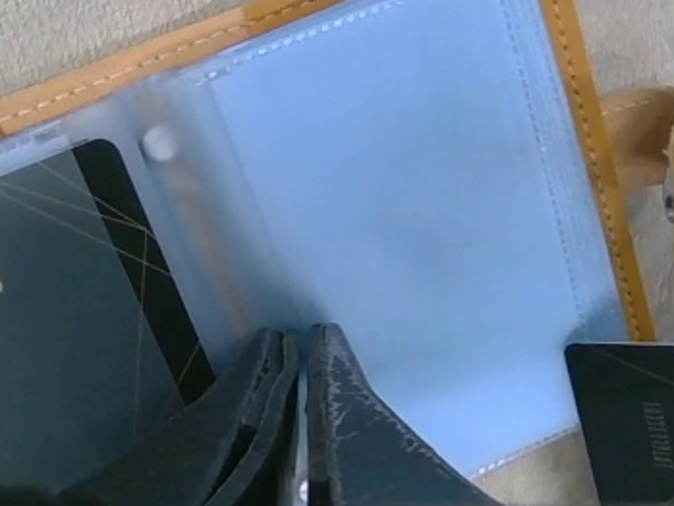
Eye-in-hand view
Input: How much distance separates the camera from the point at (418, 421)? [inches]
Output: Around 6.7 inches
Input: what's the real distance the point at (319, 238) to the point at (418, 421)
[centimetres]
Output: Around 4.5 centimetres
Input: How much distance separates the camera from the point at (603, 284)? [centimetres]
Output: Around 17.6 centimetres
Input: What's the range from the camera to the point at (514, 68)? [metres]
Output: Around 0.156 metres
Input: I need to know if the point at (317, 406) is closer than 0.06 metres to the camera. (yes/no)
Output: No
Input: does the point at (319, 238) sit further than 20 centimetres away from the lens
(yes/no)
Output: No
